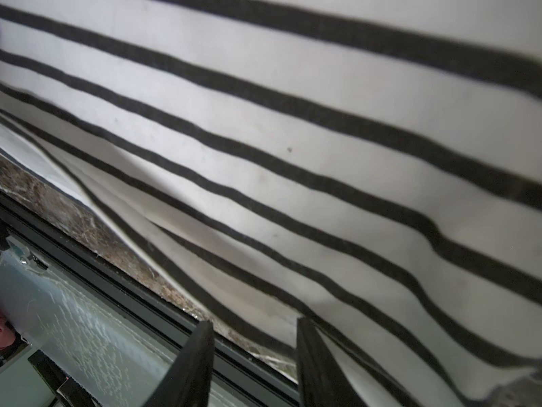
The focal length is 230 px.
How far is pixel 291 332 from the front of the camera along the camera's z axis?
11.4 centimetres

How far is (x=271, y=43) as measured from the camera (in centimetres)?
6.3

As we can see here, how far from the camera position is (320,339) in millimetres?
83

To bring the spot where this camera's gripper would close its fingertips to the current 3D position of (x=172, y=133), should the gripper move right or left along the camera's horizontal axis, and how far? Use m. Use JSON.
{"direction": "left", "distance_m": 0.032}

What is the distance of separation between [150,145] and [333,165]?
2.94 inches

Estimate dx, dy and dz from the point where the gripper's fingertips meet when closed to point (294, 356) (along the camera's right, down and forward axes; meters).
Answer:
(0.019, 0.025, 0.028)

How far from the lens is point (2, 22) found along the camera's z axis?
0.300 feet

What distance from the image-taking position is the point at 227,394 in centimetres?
17.3

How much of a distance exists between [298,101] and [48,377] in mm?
833

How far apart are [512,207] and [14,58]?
197 mm

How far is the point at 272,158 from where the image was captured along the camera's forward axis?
0.077 metres

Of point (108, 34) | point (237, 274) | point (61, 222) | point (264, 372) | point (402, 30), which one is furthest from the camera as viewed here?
point (61, 222)

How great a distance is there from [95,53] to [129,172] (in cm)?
4.7

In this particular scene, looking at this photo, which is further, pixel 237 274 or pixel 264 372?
pixel 264 372

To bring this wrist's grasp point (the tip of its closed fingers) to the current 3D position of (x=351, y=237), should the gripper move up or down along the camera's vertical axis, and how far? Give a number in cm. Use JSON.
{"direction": "up", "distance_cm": 3.9}

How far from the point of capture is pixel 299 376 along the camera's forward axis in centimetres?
9.0

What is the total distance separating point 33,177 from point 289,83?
0.204 meters

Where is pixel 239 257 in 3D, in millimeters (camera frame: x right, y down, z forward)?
(-15, 23, 105)

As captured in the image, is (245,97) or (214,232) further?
(214,232)

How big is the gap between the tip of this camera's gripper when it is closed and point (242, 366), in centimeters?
7.7

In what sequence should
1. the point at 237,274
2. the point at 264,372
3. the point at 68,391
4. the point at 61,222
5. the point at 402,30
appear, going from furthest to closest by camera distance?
the point at 68,391
the point at 61,222
the point at 264,372
the point at 237,274
the point at 402,30

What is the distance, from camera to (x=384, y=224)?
2.93 inches

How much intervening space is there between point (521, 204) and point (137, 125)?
12.4 centimetres

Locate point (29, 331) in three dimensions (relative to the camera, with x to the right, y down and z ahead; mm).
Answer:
(-521, 257, 453)

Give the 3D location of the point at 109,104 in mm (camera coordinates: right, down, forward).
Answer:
(-69, -39, 91)

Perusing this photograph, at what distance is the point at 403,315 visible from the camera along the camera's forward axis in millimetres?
86
